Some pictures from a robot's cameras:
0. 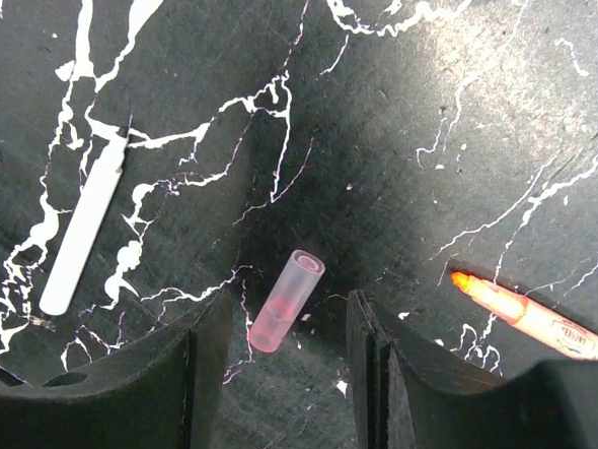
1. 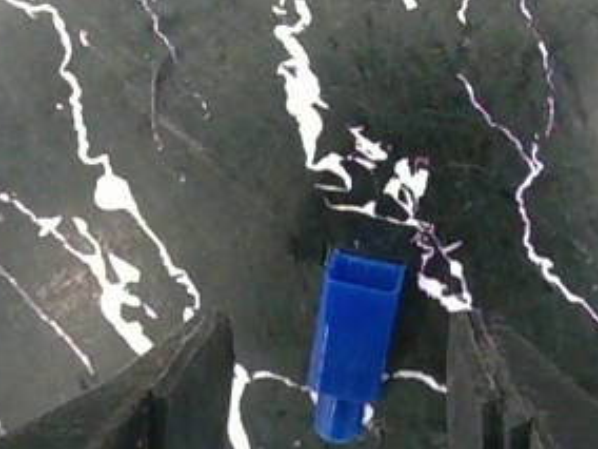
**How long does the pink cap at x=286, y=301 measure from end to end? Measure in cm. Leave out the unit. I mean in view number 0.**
4.0

